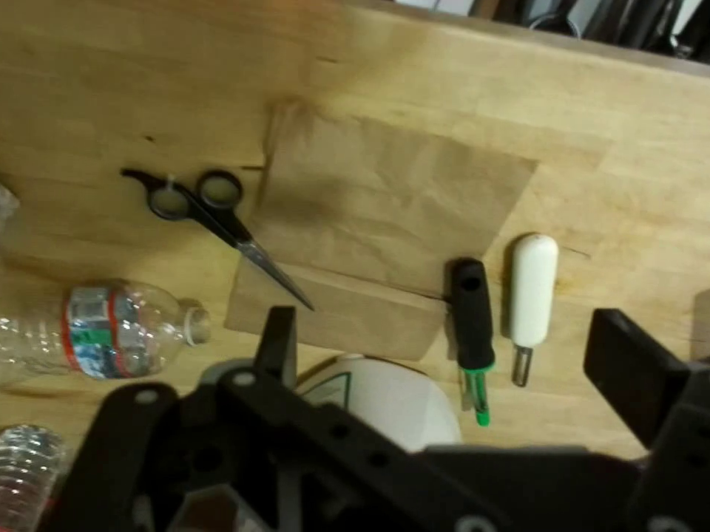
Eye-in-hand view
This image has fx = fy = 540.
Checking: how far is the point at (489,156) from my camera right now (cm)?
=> 33.7 cm
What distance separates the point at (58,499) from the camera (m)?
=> 0.081 m
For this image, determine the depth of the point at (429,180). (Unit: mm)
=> 347 mm
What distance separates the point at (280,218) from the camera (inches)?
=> 14.2 in
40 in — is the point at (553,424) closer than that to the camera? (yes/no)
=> yes
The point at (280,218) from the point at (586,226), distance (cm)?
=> 20.9 cm
